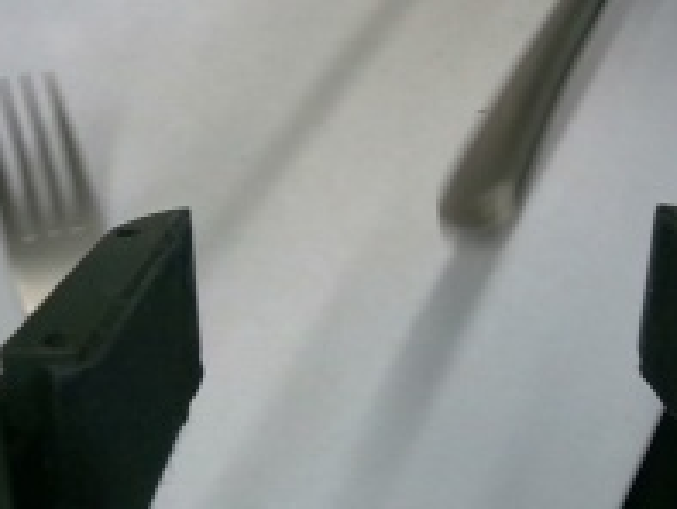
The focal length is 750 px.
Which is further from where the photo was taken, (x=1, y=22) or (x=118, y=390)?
(x=1, y=22)

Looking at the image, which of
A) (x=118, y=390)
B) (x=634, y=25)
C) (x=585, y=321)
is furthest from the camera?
(x=634, y=25)

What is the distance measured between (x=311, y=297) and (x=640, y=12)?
0.500 ft

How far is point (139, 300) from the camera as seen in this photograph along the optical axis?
8.0 centimetres

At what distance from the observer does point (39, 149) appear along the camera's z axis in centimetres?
20.1

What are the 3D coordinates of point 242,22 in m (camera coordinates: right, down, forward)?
(-0.029, -0.069, 0.219)

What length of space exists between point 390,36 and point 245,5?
0.04m

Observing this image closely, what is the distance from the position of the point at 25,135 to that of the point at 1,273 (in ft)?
0.12

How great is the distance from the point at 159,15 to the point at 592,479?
18.2 cm

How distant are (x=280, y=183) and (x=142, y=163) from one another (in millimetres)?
38

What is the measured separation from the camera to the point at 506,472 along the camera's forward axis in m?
0.21

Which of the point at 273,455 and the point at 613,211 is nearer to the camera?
the point at 273,455

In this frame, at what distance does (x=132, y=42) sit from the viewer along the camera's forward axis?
8.30 inches

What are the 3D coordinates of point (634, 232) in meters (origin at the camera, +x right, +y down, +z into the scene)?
(0.093, -0.007, 0.232)

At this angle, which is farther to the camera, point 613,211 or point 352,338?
point 613,211

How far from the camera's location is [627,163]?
23.6 centimetres

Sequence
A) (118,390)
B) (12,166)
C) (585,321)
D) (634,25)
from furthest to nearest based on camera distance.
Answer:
(634,25) > (585,321) > (12,166) > (118,390)

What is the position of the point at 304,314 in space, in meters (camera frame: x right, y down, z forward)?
(-0.009, 0.016, 0.207)

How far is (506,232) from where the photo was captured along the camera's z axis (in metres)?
0.22

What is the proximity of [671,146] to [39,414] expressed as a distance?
0.23 metres

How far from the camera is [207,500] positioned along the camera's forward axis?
7.60 inches

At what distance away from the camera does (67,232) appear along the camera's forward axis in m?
0.20

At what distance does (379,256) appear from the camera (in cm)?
21.4
